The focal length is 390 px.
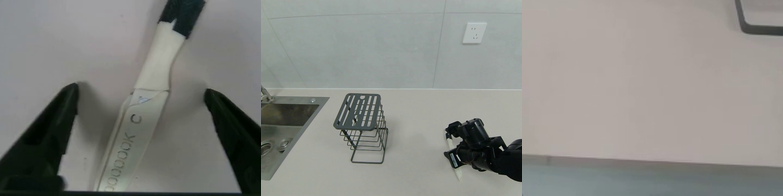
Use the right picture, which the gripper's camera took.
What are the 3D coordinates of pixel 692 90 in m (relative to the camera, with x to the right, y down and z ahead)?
(0.030, -0.006, 0.312)

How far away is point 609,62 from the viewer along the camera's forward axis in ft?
1.054

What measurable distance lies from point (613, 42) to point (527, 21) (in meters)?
0.083

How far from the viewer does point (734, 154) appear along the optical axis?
281mm

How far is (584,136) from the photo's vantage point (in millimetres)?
279

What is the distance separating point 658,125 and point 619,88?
0.044 meters

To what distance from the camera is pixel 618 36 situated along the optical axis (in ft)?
1.114

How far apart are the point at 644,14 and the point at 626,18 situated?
1.8 centimetres

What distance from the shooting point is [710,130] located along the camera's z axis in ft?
0.957

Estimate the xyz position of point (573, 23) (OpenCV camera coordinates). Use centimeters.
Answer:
(-7.3, -6.8, 34.4)

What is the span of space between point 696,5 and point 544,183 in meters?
0.214

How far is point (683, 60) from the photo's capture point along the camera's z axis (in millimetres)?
329

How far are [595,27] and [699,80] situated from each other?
0.104 metres

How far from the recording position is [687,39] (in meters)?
0.345

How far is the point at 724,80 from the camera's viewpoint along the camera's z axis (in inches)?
12.63

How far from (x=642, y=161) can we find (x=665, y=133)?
2.8 cm

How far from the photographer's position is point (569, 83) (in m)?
0.305

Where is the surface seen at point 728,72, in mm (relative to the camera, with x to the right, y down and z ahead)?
(61, -21, 326)
